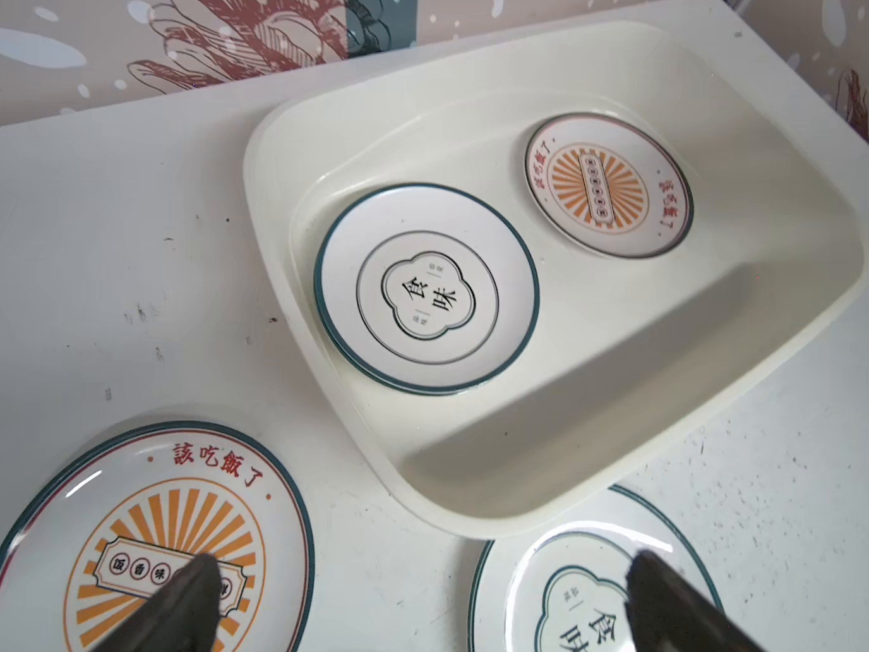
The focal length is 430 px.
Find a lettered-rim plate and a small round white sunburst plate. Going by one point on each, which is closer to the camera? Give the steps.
Lettered-rim plate: at (183, 488), depth ≈ 28.2 cm
Small round white sunburst plate: at (604, 180), depth ≈ 45.2 cm
Compare the depths: 28.2 < 45.2
Answer: lettered-rim plate
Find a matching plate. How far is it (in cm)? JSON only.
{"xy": [549, 635], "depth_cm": 28.5}
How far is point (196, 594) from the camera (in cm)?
8.4
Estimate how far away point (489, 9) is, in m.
0.529
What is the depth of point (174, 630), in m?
0.077
